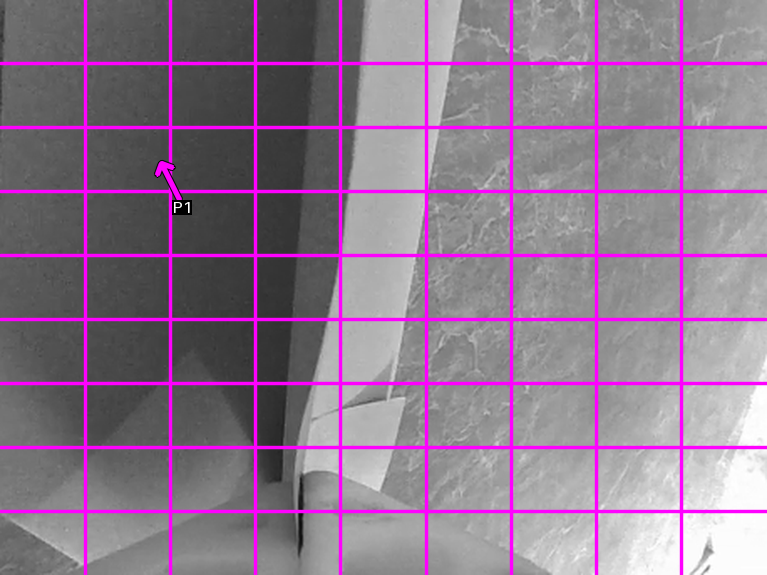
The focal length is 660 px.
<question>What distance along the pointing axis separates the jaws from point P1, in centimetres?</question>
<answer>2.9</answer>
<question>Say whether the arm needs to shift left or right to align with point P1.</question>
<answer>left</answer>
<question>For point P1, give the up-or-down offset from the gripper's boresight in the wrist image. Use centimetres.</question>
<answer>4.2 up</answer>
